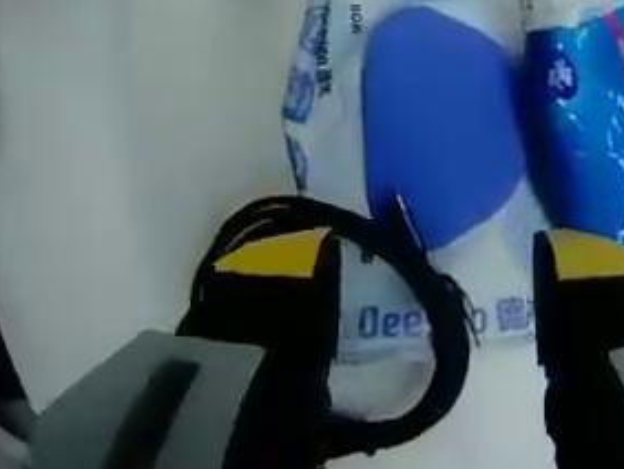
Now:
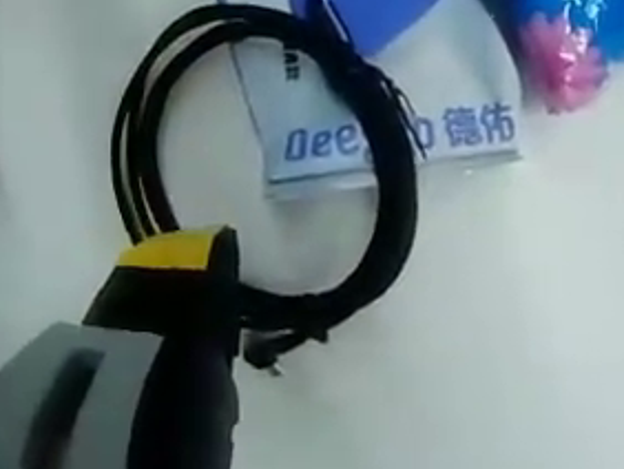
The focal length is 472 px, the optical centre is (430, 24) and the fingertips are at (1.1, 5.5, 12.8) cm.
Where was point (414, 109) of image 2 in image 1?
[473, 302]
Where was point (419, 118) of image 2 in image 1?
[476, 309]
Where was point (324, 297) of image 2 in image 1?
[380, 422]
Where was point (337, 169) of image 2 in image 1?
[402, 345]
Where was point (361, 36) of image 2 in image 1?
[432, 235]
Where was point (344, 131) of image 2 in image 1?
[411, 317]
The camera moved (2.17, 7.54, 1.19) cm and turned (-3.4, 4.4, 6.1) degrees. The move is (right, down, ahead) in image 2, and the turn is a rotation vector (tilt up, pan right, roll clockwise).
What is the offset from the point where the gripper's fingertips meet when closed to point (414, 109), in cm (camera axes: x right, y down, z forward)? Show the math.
Match in image 1: (473, 302)
Lens distortion: too large to triangulate
Depth ≈ 17.4 cm
Right of the camera = (x - centre x) × depth / focal length = (414 - 430) × 17.4 / 472 = -0.6 cm
Down from the camera = (y - centre y) × depth / focal length = (109 - 24) × 17.4 / 472 = 3.1 cm
Offset = (right, down, depth) - fingertips = (-0.6, 3.1, 17.4) - (1.1, 5.5, 12.8) = (-1.7, -2.4, 4.6) cm
Is that point where the fingertips would close? no
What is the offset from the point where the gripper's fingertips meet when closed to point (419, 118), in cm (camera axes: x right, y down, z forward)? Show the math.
Match in image 1: (476, 309)
Lens distortion: too large to triangulate
Depth ≈ 17.2 cm
Right of the camera = (x - centre x) × depth / focal length = (419 - 430) × 17.2 / 472 = -0.4 cm
Down from the camera = (y - centre y) × depth / focal length = (118 - 24) × 17.2 / 472 = 3.4 cm
Offset = (right, down, depth) - fingertips = (-0.4, 3.4, 17.2) - (1.1, 5.5, 12.8) = (-1.5, -2.1, 4.4) cm
Is that point where the fingertips would close? no
